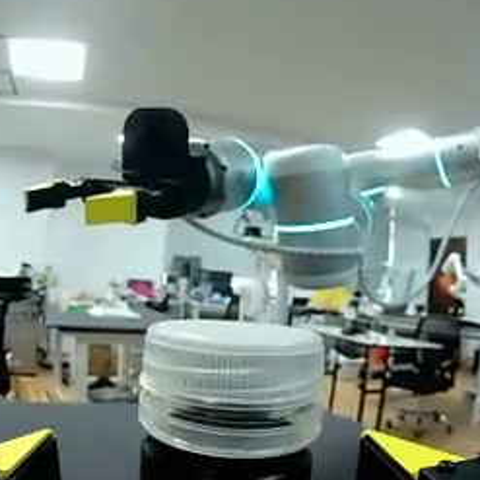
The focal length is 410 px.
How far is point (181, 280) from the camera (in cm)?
459.7
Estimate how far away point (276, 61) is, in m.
2.582
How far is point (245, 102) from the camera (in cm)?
330.0
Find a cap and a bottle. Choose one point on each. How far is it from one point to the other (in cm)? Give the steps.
Cap: at (228, 387), depth: about 7.7 cm
Bottle: at (232, 442), depth: about 7.6 cm
Offset across the image: about 1.1 cm
Depth offset = 7.7 - 7.6 = 0.1 cm
Total distance = sqrt(offset across the image^2 + depth offset^2) = sqrt(1.1^2 + 0.1^2) = 1.1 cm
